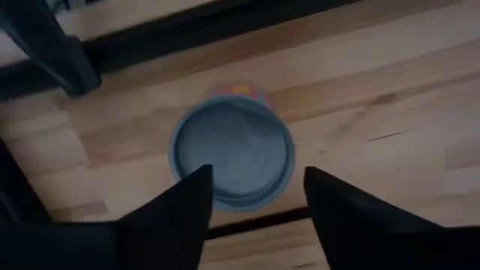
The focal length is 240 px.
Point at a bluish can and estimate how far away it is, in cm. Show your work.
Position in the image: (232, 154)
Opposite edges: (194, 107), (274, 198)
Span in the image = sqrt((274 - 194)**2 + (198 - 107)**2) = 121 px
Real span ~ 6.8 cm
Distance = focal length * real span / span in the image = 240 * 6.8 / 121 = 13.5 cm
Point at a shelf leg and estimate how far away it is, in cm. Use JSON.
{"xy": [45, 45], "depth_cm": 12.2}
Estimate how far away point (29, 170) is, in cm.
19.3
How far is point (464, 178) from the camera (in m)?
0.183
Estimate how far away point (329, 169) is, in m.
0.184
